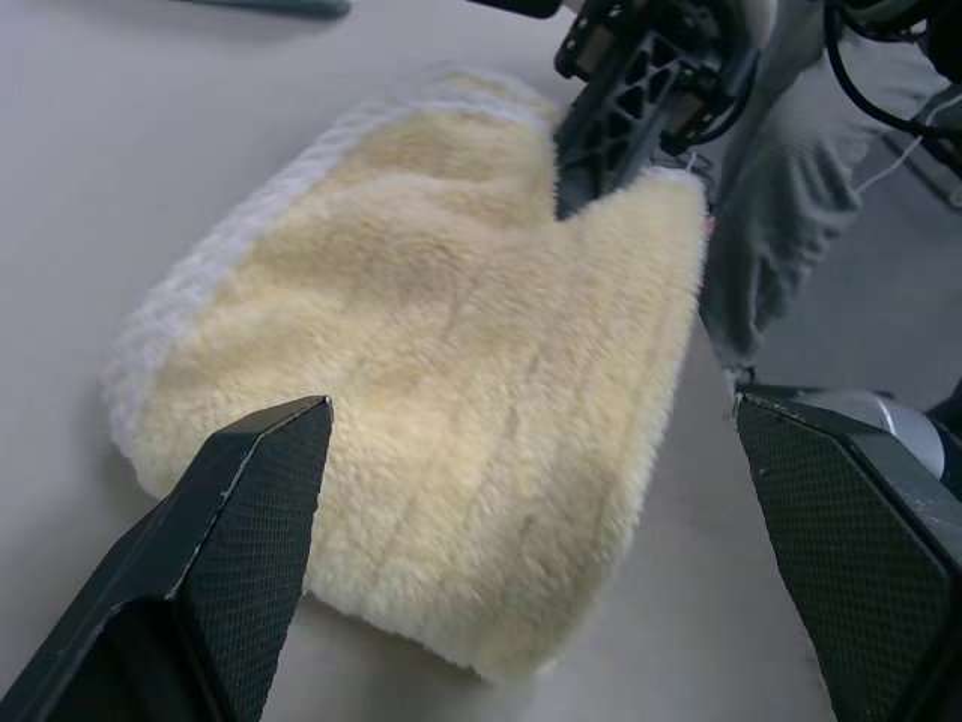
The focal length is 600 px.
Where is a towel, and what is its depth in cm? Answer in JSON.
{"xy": [492, 345], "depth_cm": 13.7}
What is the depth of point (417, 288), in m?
0.140
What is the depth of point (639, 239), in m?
0.160
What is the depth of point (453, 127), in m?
0.162
